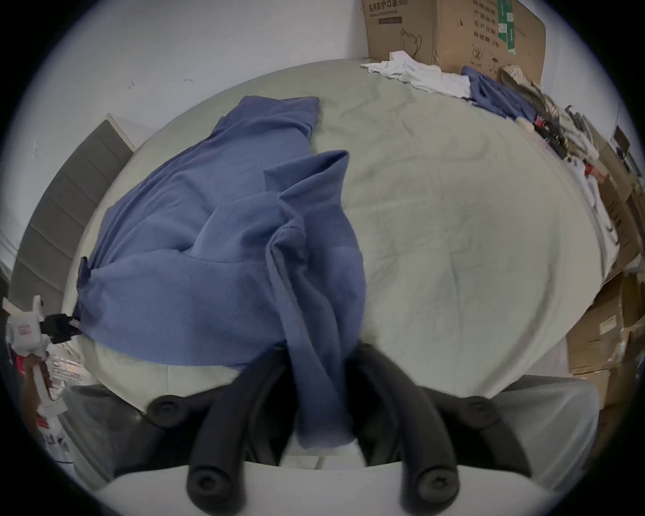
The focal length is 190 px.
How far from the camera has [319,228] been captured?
0.155 metres

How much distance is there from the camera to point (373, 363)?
7.6 cm

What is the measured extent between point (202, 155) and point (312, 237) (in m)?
0.265

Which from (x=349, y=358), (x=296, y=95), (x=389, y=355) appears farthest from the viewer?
(x=296, y=95)

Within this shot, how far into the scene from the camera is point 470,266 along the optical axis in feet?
0.390

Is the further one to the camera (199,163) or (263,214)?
(199,163)

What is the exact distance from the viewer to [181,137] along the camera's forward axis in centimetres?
36.2

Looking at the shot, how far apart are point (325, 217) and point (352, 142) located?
11.4cm

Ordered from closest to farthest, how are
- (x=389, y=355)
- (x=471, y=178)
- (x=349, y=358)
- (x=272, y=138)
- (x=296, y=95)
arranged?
(x=349, y=358) → (x=389, y=355) → (x=471, y=178) → (x=272, y=138) → (x=296, y=95)

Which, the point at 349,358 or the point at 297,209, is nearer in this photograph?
the point at 349,358

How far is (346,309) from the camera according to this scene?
0.401 feet

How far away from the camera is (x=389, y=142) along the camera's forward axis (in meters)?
0.190

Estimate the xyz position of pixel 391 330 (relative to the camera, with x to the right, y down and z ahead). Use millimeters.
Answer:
(45, 46, 113)

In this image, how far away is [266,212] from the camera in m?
0.165

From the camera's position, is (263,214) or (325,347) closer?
(325,347)

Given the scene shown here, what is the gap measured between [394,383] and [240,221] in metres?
0.171

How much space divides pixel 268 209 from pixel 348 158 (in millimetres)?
100

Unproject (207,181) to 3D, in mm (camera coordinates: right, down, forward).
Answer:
(-155, -104, 215)

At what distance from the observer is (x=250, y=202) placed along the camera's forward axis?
0.171 m

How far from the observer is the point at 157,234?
0.188 m

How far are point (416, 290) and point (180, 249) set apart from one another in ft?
0.779

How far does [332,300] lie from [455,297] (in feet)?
0.291

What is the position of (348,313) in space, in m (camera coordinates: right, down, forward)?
(0.017, 0.036, 0.121)
